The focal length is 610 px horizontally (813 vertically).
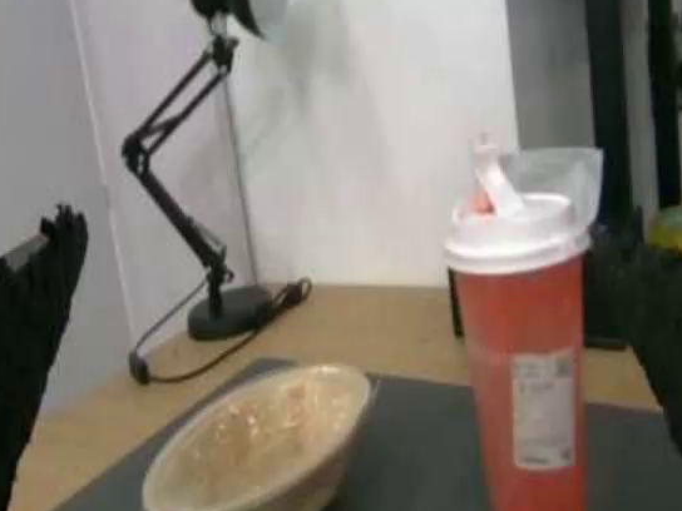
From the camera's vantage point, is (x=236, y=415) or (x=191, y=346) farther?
(x=191, y=346)

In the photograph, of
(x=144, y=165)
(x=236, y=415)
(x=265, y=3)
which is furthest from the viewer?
(x=144, y=165)

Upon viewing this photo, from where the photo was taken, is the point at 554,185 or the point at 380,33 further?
the point at 380,33

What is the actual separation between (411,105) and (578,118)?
0.296m

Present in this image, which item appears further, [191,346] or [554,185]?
[191,346]

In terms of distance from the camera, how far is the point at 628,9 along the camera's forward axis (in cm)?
113.4

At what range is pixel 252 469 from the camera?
549mm

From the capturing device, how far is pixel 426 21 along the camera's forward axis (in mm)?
910

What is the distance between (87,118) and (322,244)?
0.638 meters

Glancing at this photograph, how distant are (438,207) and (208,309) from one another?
1.299 ft

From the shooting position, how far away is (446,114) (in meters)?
0.920

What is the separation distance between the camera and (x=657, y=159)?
1.388 meters

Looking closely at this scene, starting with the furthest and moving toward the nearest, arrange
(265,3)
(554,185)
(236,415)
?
(265,3), (554,185), (236,415)

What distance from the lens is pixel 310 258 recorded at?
1.126 m

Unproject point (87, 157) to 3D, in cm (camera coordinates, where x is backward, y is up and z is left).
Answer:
(-134.5, 16.9, 58.1)

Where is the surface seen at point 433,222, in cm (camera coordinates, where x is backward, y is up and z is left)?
(-96.5, 4.0, -14.1)

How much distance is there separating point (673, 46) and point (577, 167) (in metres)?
0.791

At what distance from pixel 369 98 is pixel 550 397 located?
0.663 metres

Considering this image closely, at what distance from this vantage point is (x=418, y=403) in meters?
0.664

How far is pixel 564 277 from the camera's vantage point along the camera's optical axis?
372 mm

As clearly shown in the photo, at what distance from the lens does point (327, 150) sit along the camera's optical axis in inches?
41.63

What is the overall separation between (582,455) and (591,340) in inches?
12.44

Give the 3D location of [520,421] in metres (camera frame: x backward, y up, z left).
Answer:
(-0.392, -0.077, -0.111)
